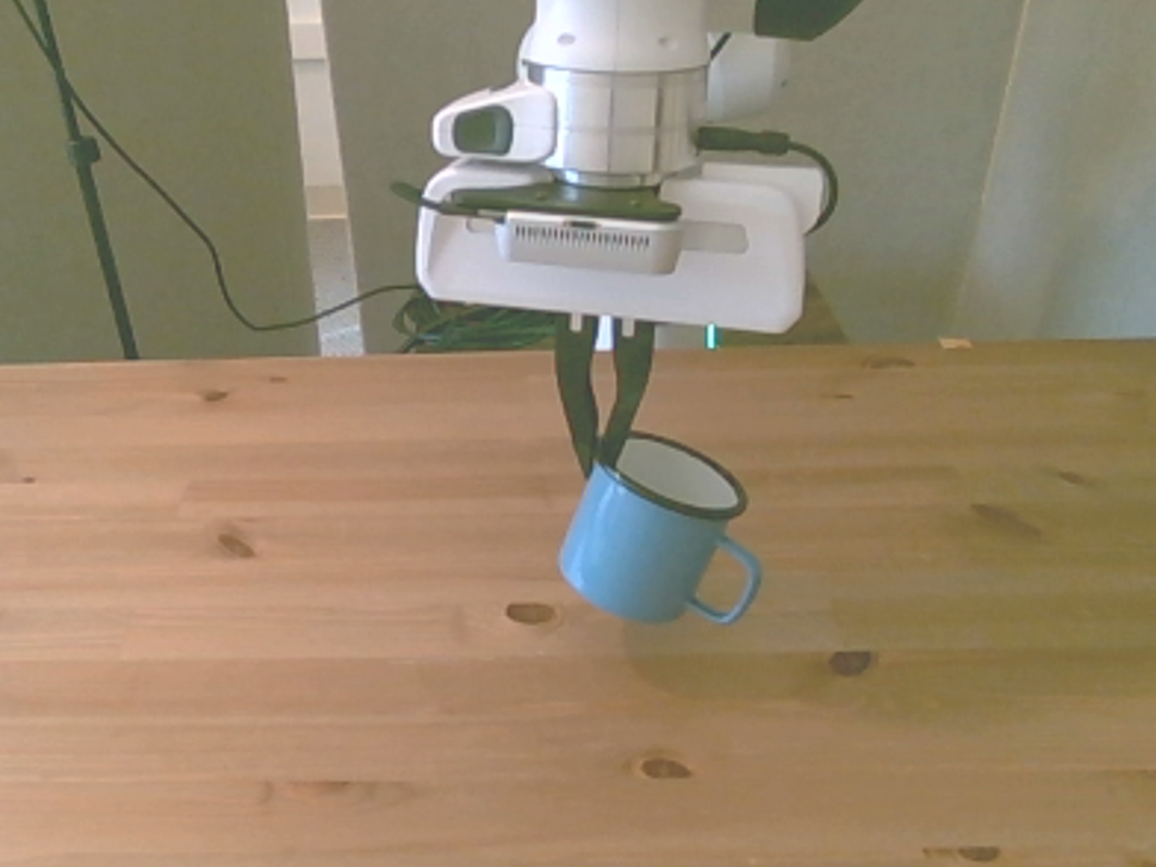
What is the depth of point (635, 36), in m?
0.52
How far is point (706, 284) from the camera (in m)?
0.57
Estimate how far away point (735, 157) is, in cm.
56.0
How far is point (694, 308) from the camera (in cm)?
58.1
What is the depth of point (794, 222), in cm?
55.1
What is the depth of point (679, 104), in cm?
53.5
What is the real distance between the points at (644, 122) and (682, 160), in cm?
3.2
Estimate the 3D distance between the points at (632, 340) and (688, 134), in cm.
11.1
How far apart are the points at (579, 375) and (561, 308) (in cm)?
3.9
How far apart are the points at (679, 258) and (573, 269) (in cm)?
5.4
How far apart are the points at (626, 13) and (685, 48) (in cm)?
3.4
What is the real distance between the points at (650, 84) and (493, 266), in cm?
12.7
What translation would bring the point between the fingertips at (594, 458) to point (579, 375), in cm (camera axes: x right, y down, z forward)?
-1.1, -4.5, -3.1
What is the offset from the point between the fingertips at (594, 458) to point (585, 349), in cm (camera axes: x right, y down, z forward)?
-0.9, -5.8, -3.8
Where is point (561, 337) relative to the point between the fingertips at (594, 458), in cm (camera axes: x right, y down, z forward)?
-2.1, -6.5, -3.7
